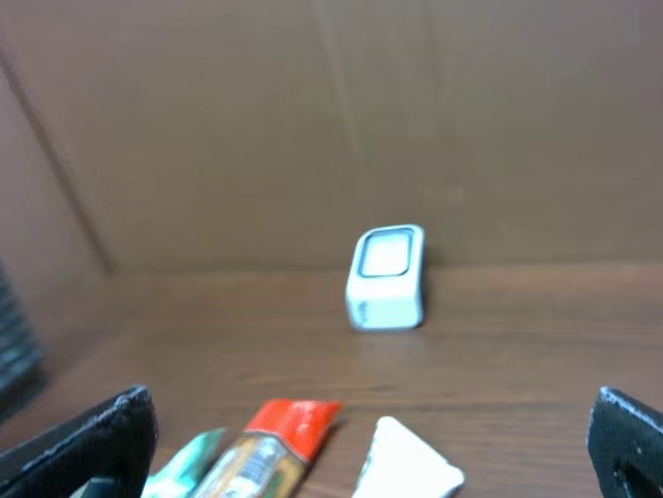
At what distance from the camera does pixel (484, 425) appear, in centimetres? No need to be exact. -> 40 cm, roughly.
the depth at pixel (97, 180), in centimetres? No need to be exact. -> Its depth is about 97 cm.
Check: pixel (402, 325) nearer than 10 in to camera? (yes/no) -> No
